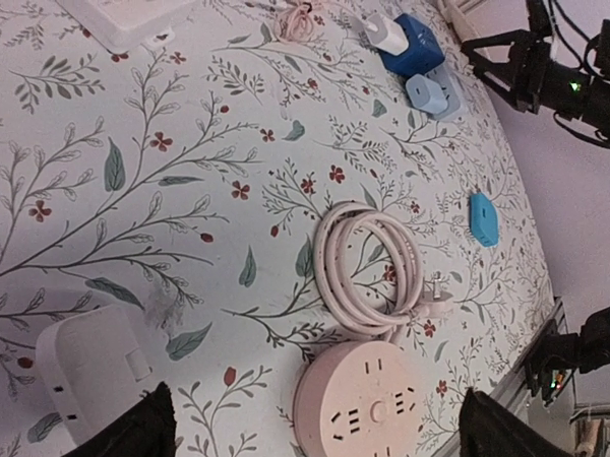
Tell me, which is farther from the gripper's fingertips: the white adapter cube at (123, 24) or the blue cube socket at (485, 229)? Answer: The blue cube socket
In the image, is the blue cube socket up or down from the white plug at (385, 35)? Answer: Down
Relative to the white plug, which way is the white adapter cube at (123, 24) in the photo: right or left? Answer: Left
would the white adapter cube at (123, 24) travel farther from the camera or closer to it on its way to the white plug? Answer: Farther
